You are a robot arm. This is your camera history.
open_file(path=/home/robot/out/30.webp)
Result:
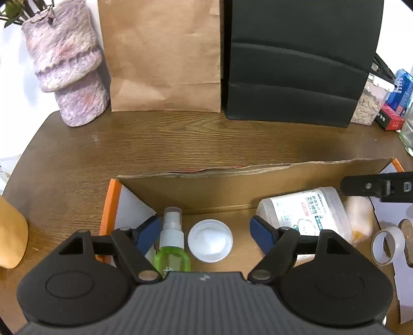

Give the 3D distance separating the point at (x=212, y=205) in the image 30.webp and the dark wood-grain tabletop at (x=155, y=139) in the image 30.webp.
Roughly 14.3 cm.
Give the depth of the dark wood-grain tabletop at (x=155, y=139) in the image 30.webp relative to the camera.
I'd estimate 27.5 cm.
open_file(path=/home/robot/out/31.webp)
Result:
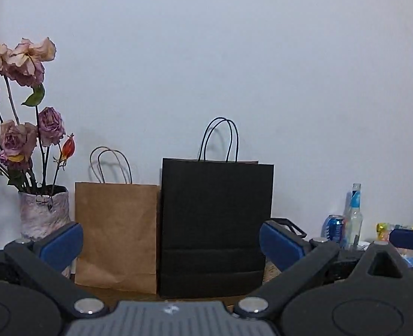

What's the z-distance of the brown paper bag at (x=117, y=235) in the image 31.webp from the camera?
62.3 cm or so.
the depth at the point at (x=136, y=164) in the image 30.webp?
It's about 24.5 cm away.
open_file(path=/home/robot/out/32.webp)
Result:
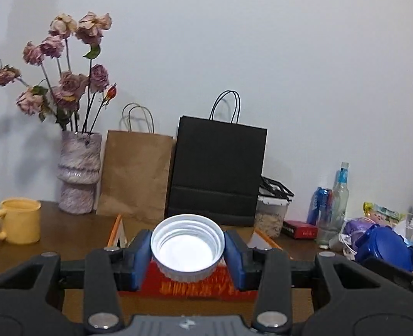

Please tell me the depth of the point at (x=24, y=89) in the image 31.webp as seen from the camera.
Estimated at 60.3 cm.
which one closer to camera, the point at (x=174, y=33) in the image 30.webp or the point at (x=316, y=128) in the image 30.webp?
Going with the point at (x=174, y=33) in the image 30.webp.
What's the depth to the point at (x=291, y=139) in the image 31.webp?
The point at (x=291, y=139) in the image 31.webp sits about 76.0 cm away.
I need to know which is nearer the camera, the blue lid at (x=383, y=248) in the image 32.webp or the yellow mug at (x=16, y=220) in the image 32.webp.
The blue lid is closest.
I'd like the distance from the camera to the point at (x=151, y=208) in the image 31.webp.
Depth: 63.5 cm.
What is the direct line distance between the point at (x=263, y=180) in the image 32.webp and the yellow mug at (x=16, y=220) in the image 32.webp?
Around 66.8 cm, point to point.
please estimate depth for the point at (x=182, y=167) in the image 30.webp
About 24.4 cm.
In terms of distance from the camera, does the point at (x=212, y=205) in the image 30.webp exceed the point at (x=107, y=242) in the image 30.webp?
Yep
